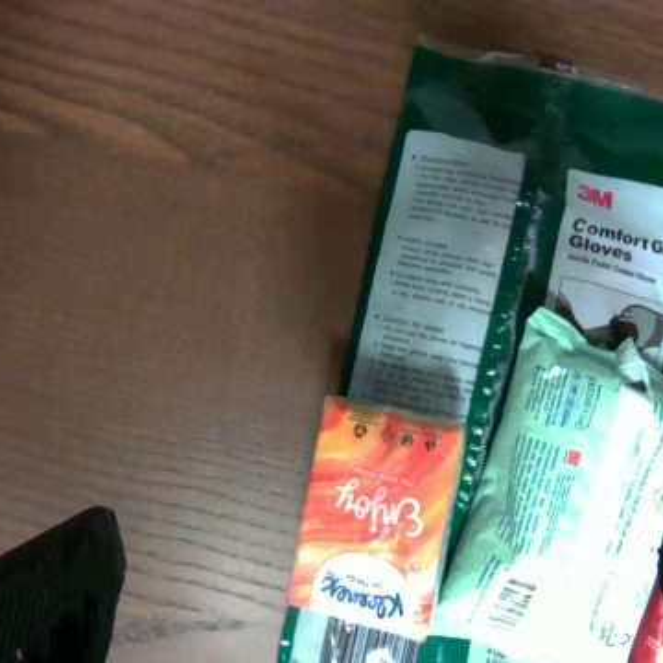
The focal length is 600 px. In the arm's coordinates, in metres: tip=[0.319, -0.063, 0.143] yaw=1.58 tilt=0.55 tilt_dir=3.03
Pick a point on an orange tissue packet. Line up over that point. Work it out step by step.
Orange tissue packet: pixel (372, 540)
Where the gripper would land: (361, 460)
Error right in the image ≈ 0.005 m
Error up in the image ≈ -0.027 m
Image right, in the arm's axes = (cos(yaw), sin(yaw)) = (cos(1.58), sin(1.58)) = (-0.009, 1.000)
Image up, in the arm's axes = (-sin(yaw), cos(yaw)) = (-1.000, -0.009)
Move = error right × image right + error up × image up = 0.005 × (-0.009, 1.000) + (-0.027) × (-1.000, -0.009) = (0.027, 0.005) m
New position = tip + move = (0.319, -0.063) + (0.027, 0.005) = (0.346, -0.058) m
Distance to move = √(0.027² + 0.005²) = 0.027 m
Lined up before moving (within 0.02 m)? 0.027 ≥ 0.02, so no
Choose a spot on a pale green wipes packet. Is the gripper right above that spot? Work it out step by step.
Pale green wipes packet: pixel (601, 431)
Where the gripper would land: (361, 460)
Error right in the image ≈ 0.086 m
Error up in the image ≈ 0.010 m
Image right, in the arm's axes = (cos(yaw), sin(yaw)) = (cos(1.58), sin(1.58)) = (-0.009, 1.000)
Image up, in the arm's axes = (-sin(yaw), cos(yaw)) = (-1.000, -0.009)
Move = error right × image right + error up × image up = 0.086 × (-0.009, 1.000) + 0.010 × (-1.000, -0.009) = (-0.011, 0.086) m
New position = tip + move = (0.319, -0.063) + (-0.011, 0.086) = (0.308, 0.023) m
Distance to move = √((-0.011)² + 0.086²) = 0.087 m
Lined up (within 0.02 m)? 0.087 ≥ 0.02, so no
